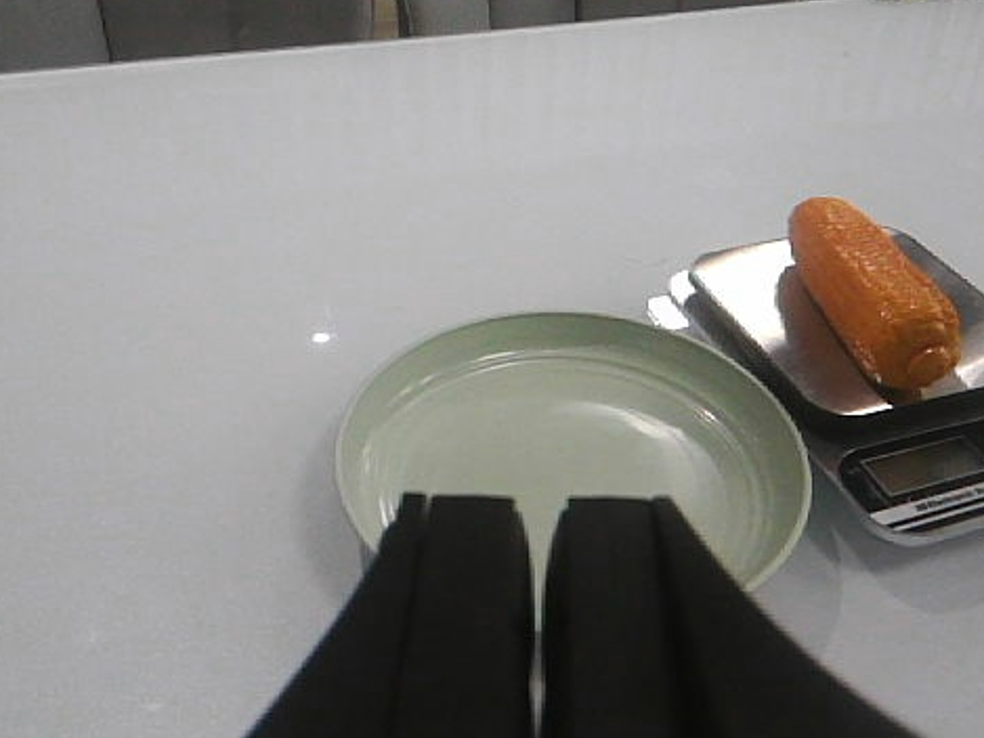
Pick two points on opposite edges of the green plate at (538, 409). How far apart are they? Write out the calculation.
Actual size ≈ 19.5 cm
Edges: (341, 438), (805, 456)
Size in the image = √((805 − 341)² + (456 − 438)²) = 464 px
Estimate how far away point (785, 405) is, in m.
0.464
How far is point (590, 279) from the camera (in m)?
0.597
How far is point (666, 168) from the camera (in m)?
0.721
